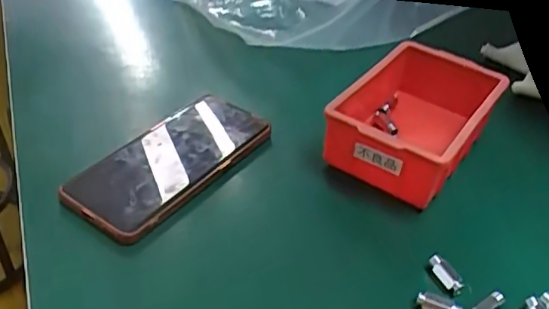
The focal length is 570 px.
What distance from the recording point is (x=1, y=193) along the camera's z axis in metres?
1.576

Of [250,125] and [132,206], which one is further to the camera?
[250,125]

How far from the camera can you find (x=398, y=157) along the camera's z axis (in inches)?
16.19

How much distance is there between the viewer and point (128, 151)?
45.9 centimetres

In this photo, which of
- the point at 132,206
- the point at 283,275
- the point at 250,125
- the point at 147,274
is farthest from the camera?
the point at 283,275

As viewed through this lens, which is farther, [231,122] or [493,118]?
[493,118]

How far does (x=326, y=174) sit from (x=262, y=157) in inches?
2.19

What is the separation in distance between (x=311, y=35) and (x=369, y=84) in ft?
0.433

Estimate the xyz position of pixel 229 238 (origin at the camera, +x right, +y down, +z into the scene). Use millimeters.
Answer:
(-37, 69, 469)

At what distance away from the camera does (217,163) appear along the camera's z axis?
0.446 meters

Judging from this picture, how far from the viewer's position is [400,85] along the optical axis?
21.08 inches

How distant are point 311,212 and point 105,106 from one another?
0.293m

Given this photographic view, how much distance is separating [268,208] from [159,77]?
8.69 inches

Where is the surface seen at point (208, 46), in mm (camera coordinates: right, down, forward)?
(-89, -146, 769)

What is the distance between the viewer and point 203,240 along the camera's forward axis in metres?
0.443

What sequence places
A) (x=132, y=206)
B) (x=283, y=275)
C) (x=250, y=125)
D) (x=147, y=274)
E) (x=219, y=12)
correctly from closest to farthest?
(x=132, y=206) < (x=147, y=274) < (x=250, y=125) < (x=283, y=275) < (x=219, y=12)

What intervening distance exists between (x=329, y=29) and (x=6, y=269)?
1.093 metres

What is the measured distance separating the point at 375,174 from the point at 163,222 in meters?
0.165

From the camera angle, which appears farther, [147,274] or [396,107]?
[396,107]

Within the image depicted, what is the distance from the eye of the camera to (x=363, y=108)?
0.489m

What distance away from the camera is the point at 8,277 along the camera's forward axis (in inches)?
52.53

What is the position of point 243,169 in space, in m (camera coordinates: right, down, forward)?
(-0.025, 0.013, 0.464)

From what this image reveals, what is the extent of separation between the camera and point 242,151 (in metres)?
0.460
